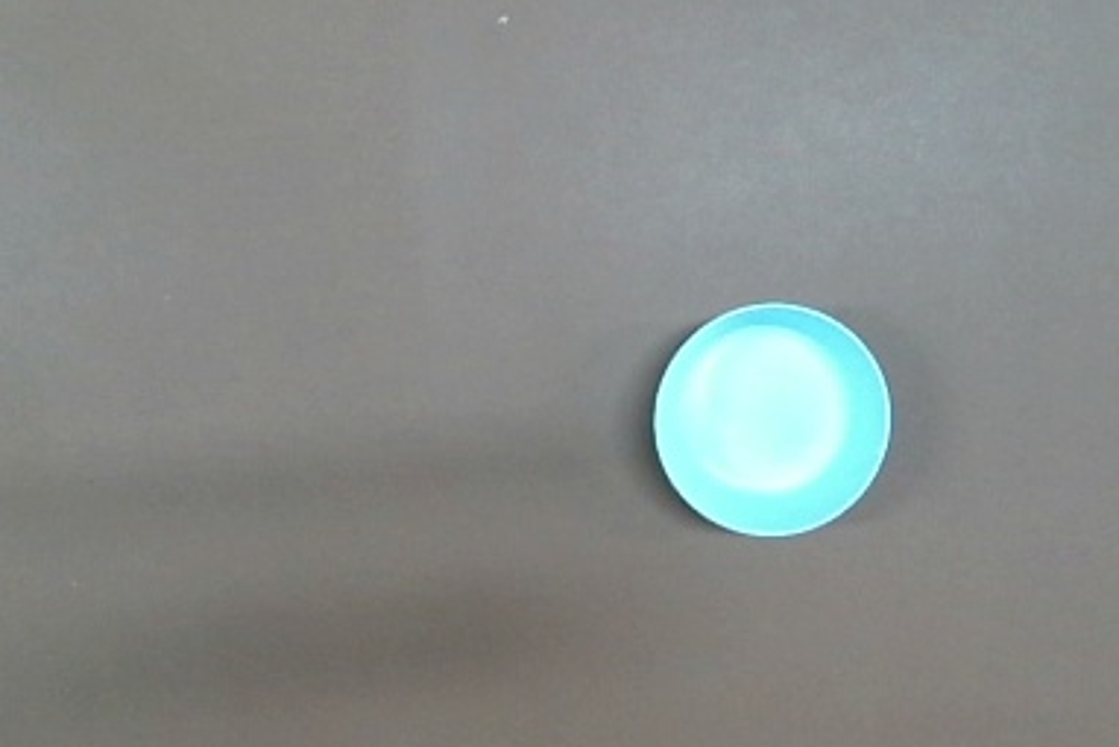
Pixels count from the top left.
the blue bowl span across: 12 cm
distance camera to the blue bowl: 62 cm
